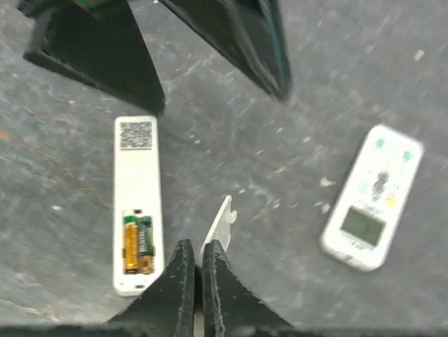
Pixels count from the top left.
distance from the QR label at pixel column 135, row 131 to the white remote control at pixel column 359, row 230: 19.6 centimeters
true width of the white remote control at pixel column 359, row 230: 4.8 centimeters
